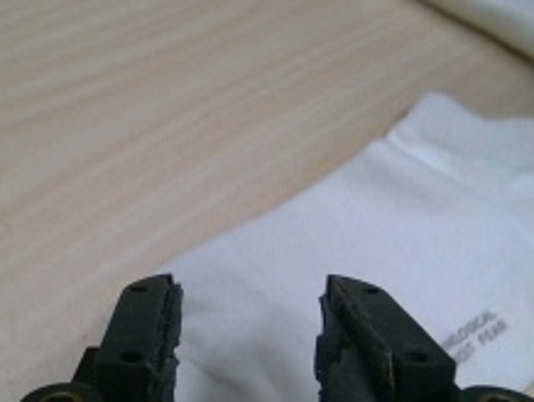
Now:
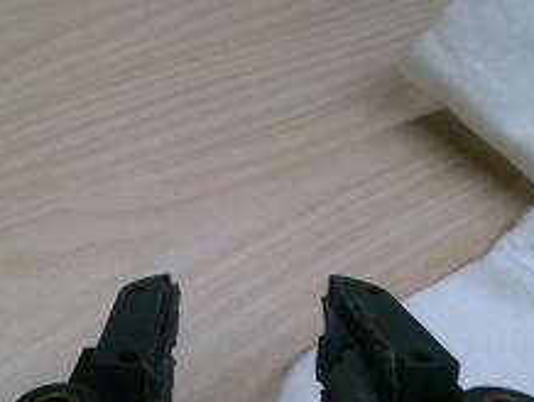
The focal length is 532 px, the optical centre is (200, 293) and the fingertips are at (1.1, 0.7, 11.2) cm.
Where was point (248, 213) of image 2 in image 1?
[99, 128]
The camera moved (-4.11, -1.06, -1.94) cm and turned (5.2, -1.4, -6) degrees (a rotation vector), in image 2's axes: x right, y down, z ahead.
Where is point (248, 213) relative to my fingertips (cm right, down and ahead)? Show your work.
Match in image 1: (99, 128)
Lens distortion: small
Corrected for the turn = (99, 128) rotated by (-5.2, 1.4, 6) degrees = (129, 171)
Parallax in x = 129 - 248 = -119 px
Pixels from centre = 129 - 200 = -71 px
Depth = (focal length * move right - pixels from centre * move ahead) / parallax = (532 * (-4.11) - (-71) * (-1.94)) / (-119) = (-2186.52 - 137.74) / (-119) = -2324.26 / (-119) = 19.5 cm
Right of the camera = (x - centre x) * depth / focal length = (248 - 200) * 19.5 / 532 = 1.8 cm
Down from the camera = (y - centre y) * depth / focal length = (213 - 293) * 19.5 / 532 = -2.9 cm
From the fingertips = (right, down, depth) - fingertips = (1.8, -2.9, 19.5) - (1.1, 0.7, 11.2) = (0.7, -3.6, 8.3) cm
Is that point where the fingertips would close? no
